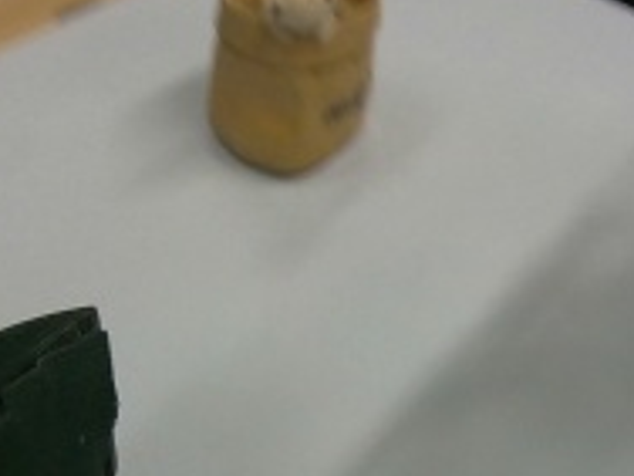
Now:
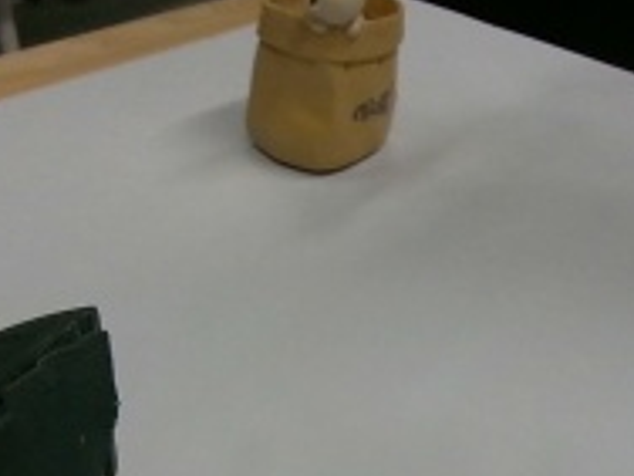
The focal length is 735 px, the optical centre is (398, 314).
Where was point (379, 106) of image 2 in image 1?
[352, 101]
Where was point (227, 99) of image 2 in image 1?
[192, 66]
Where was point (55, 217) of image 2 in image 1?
[9, 250]
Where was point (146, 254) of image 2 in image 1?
[108, 297]
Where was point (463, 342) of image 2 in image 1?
[434, 399]
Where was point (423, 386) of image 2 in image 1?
[391, 457]
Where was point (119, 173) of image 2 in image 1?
[75, 184]
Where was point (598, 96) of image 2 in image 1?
[595, 48]
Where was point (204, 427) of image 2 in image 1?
out of view
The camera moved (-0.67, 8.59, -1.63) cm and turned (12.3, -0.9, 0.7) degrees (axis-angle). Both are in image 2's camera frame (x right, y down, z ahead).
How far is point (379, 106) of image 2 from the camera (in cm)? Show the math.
In image 1: (352, 101)
Lens distortion: small
Corrected for the turn = (352, 101) rotated by (-12.3, 0.9, -0.7) degrees = (364, 265)
Shift in y = 265 - 106 = 159 px
Pixels from centre = 265 - 314 = -49 px
Depth = (focal length × move down - pixels from centre × move ahead) / shift = (735 × 8.59 - (-49) × (-1.63)) / 159 = (6313.65 - 79.87) / 159 = 6233.78 / 159 = 39.2 cm
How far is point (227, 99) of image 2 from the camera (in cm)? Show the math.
In image 1: (192, 66)
Lens distortion: small
Corrected for the turn = (192, 66) rotated by (-12.3, 0.9, -0.7) degrees = (212, 235)
Shift in y = 235 - 99 = 136 px
Pixels from centre = 235 - 314 = -79 px
Depth = (focal length × move down - pixels from centre × move ahead) / shift = (735 × 8.59 - (-79) × (-1.63)) / 136 = (6313.65 - 128.77) / 136 = 6184.88 / 136 = 45.5 cm
